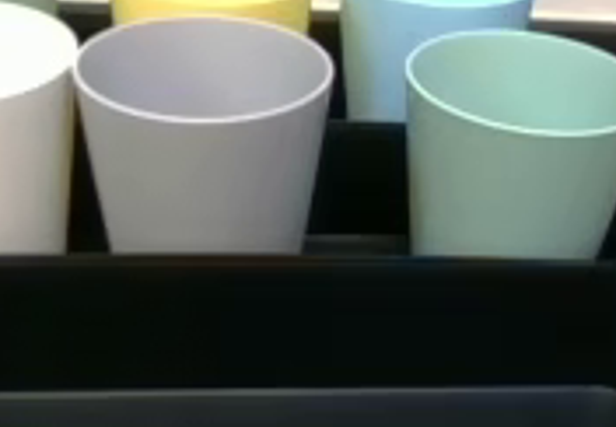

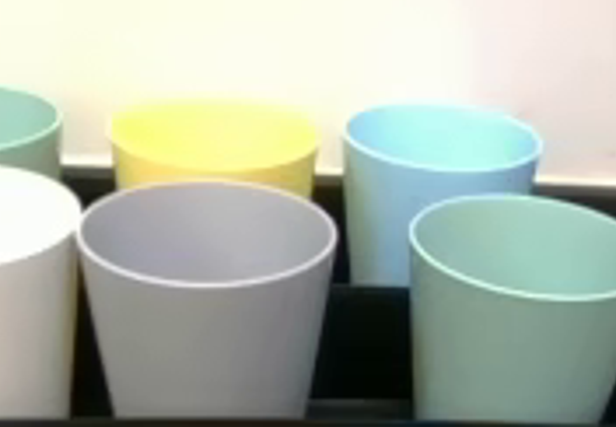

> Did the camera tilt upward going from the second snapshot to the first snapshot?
no
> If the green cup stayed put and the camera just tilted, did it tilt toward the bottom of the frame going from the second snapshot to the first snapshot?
yes
